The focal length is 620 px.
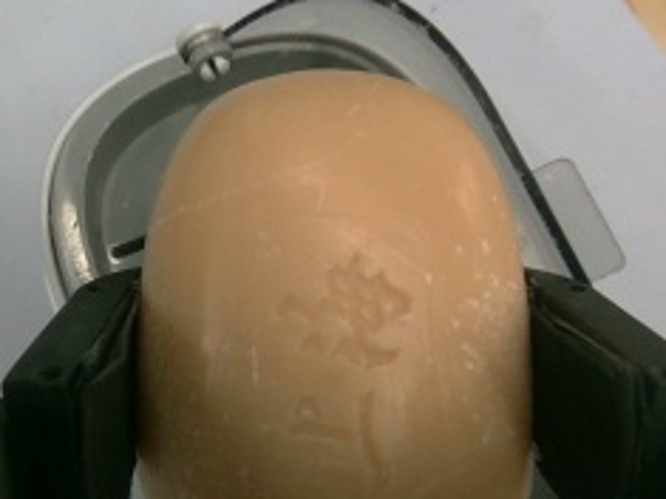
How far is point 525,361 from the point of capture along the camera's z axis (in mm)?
87

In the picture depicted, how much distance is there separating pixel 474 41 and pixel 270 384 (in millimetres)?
145

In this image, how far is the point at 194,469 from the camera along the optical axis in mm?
76

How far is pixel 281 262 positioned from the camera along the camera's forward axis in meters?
0.076

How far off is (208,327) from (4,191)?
0.340 feet

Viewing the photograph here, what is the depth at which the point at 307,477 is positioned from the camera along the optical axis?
0.071 metres

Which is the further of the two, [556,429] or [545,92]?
[545,92]

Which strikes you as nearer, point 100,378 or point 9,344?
point 100,378

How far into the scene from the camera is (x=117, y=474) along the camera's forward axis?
7.6 centimetres

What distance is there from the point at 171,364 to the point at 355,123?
0.136 ft

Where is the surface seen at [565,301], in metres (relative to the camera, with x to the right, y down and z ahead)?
(0.032, 0.007, 0.089)

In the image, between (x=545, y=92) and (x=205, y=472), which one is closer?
(x=205, y=472)

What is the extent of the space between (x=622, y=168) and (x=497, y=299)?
12.4 cm

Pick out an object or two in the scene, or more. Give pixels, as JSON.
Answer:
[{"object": "dish", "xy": [140, 154]}]

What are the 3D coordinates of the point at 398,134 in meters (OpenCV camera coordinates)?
(0.009, -0.016, 0.088)

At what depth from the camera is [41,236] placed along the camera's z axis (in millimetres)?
150

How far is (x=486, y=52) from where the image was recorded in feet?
0.612

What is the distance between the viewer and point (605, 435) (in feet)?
0.245
